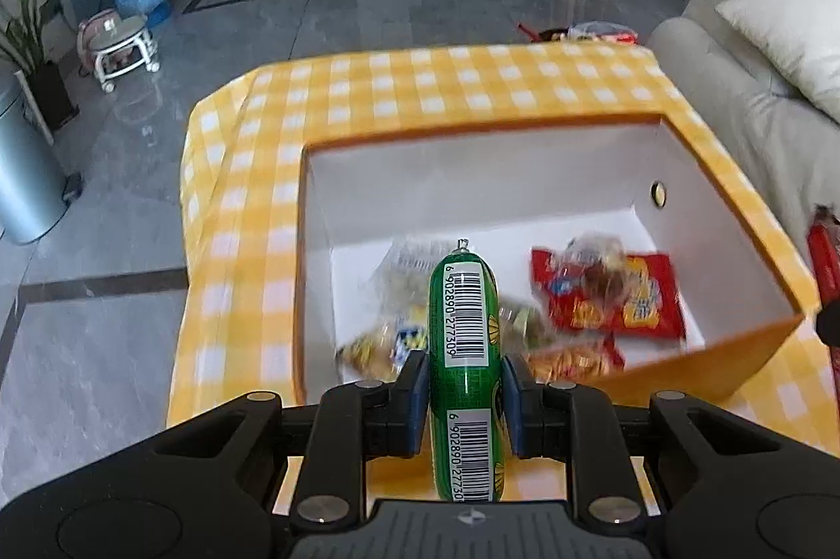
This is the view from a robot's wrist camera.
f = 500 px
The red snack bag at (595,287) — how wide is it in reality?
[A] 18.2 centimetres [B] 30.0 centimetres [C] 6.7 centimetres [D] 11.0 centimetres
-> [C] 6.7 centimetres
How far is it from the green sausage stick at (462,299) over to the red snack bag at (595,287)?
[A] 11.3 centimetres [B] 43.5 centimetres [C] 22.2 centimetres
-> [C] 22.2 centimetres
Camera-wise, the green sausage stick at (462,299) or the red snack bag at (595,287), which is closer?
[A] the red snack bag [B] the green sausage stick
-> [B] the green sausage stick
